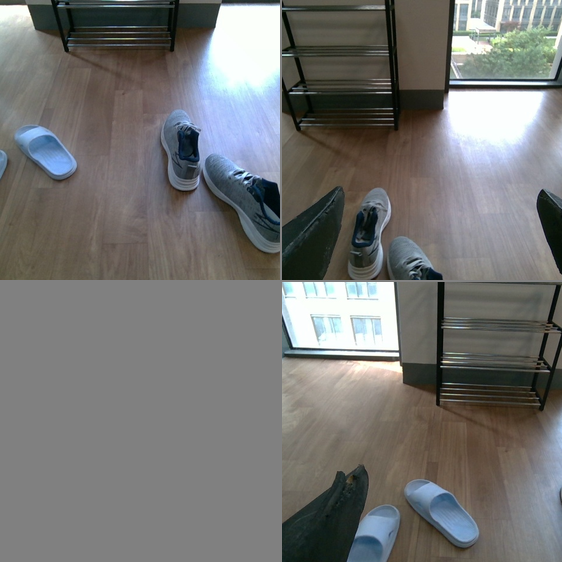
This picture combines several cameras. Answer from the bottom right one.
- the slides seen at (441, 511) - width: 3.6 in
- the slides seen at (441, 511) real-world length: 9.6 in
